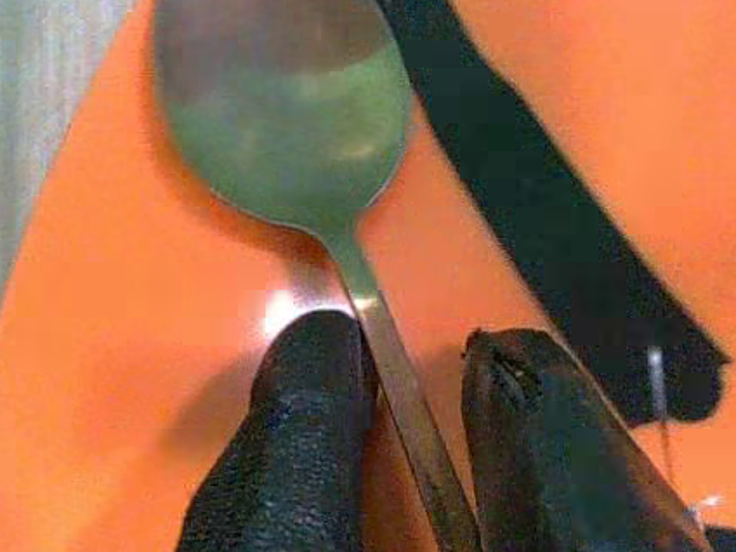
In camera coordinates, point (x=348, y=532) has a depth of 6.2cm.
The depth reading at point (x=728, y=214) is 11.1cm.
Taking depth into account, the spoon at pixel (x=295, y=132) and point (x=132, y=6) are 4.5cm apart.
